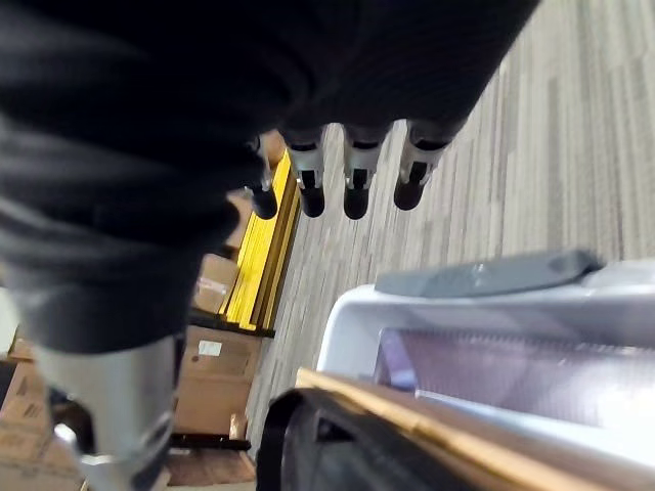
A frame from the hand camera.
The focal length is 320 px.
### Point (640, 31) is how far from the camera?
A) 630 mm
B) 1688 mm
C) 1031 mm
A) 630 mm

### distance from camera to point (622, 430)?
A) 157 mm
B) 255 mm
A) 157 mm

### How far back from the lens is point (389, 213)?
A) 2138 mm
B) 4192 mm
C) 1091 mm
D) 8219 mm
C) 1091 mm

